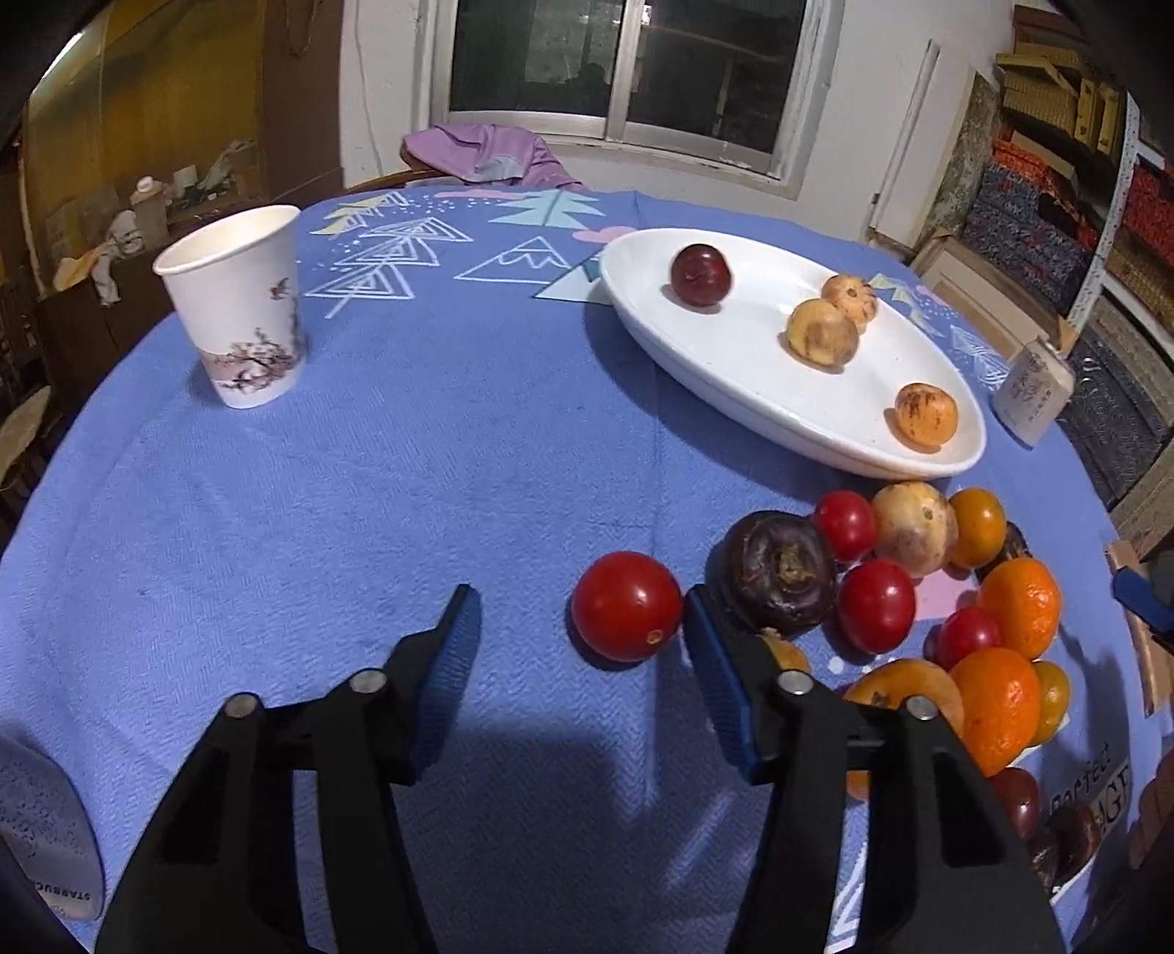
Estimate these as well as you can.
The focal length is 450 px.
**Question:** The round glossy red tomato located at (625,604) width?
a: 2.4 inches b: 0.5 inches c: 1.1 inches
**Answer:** c

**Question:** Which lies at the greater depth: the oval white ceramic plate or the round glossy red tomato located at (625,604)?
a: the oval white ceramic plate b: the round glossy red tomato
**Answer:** a

